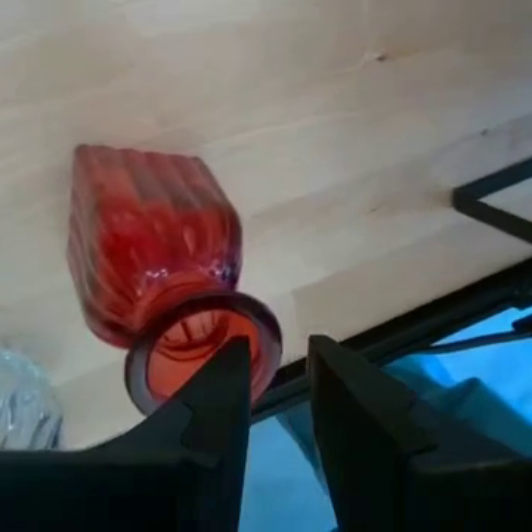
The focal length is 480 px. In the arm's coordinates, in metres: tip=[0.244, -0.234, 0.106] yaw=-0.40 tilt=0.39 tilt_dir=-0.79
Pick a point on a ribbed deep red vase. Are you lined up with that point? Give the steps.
Ribbed deep red vase: pixel (148, 243)
Going straight down, the gripper lands at: (163, 202)
Gap right in the picture ≈ -0.020 m
Gap up in the picture ≈ 0.014 m, after correcting for the viewing angle (in raw pixels, the point is below the landing spot)
Picture right, in the arm's axes = (cos(yaw), sin(yaw)) = (cos(-0.40), sin(-0.40)) = (0.921, -0.389)
Picture up, in the arm's axes = (-sin(yaw), cos(yaw)) = (0.389, 0.921)
Move = gap right × picture right + gap up × picture up = -0.020 × (0.921, -0.389) + 0.014 × (0.389, 0.921) = (-0.013, 0.021) m
Target = tip + move = (0.244, -0.234) + (-0.013, 0.021) = (0.231, -0.213) m
Distance to move = √((-0.013)² + 0.021²) = 0.025 m
Lined up (within 0.02 m)? 0.025 ≥ 0.02, so no
